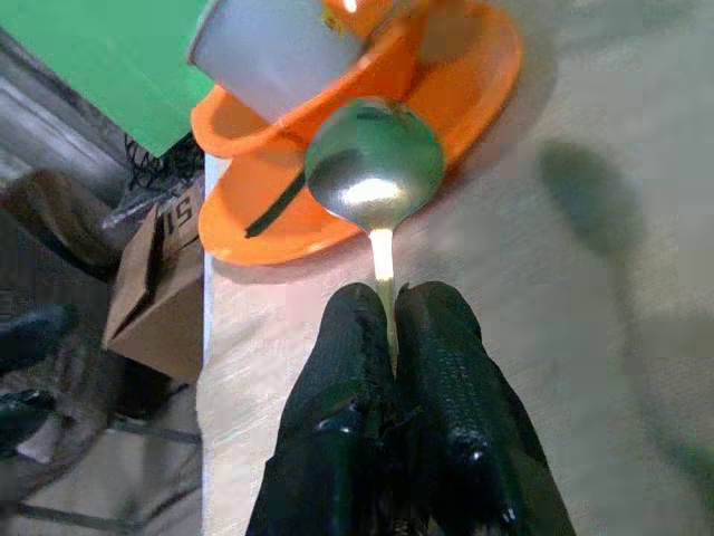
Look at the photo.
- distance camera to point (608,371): 129 millimetres.
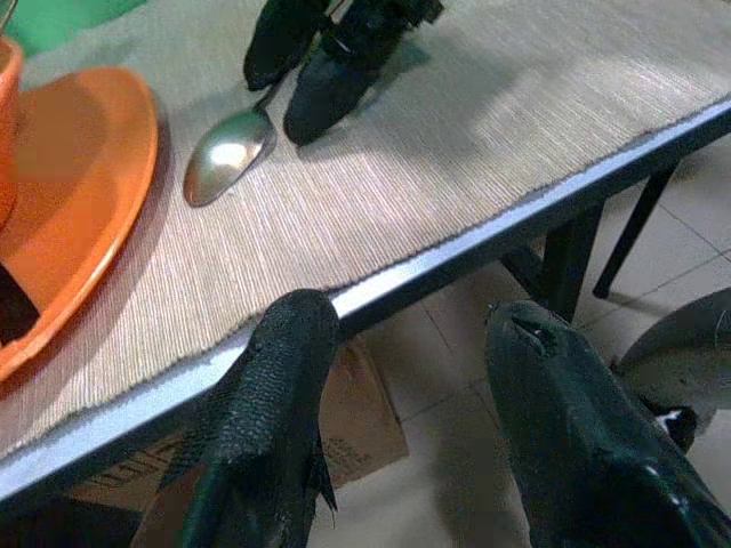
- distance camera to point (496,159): 188 millimetres.
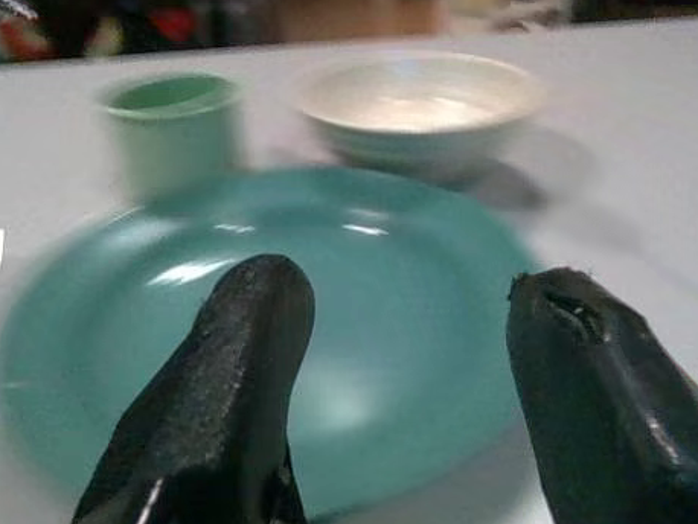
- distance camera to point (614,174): 401 millimetres.
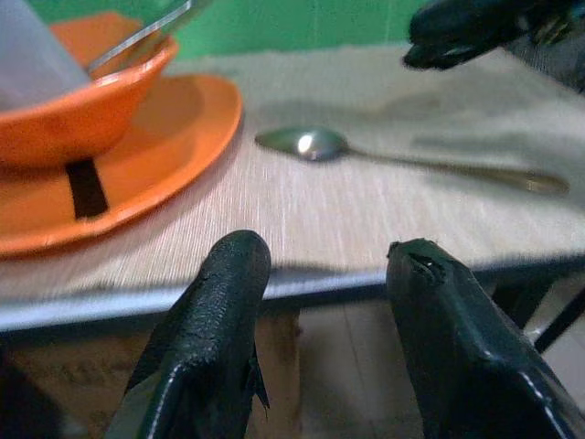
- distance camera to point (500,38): 204 millimetres.
